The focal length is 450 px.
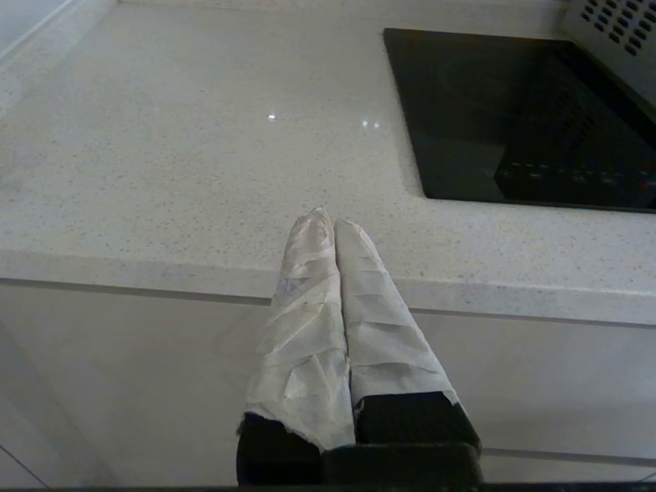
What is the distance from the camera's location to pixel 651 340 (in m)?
0.445

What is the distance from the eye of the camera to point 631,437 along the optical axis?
60.2 centimetres

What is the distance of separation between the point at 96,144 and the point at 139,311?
192mm

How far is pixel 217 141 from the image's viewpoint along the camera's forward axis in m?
0.488

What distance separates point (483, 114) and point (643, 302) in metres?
0.285

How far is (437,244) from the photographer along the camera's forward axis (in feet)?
1.331

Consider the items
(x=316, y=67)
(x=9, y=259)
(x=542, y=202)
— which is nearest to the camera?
(x=9, y=259)

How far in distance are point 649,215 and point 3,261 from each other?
1.995 ft

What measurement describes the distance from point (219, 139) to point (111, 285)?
0.202 metres

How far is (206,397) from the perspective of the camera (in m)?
0.559

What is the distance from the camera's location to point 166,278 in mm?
377

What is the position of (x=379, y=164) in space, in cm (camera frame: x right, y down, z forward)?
(5.4, -8.7, 48.4)

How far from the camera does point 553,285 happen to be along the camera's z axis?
0.385 m

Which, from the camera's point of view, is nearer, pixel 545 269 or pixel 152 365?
pixel 545 269

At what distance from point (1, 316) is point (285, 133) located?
365mm

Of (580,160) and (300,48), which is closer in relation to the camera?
(580,160)

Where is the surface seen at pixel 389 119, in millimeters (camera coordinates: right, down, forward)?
(74, -154, 553)

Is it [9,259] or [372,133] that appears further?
[372,133]

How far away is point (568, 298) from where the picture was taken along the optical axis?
391 mm

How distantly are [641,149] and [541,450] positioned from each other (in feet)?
1.338

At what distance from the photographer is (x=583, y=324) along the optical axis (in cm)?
42.9

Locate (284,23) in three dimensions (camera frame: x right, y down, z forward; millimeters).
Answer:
(-74, -371, 741)

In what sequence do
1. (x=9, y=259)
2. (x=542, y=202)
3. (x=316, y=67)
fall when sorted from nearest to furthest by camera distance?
(x=9, y=259) → (x=542, y=202) → (x=316, y=67)
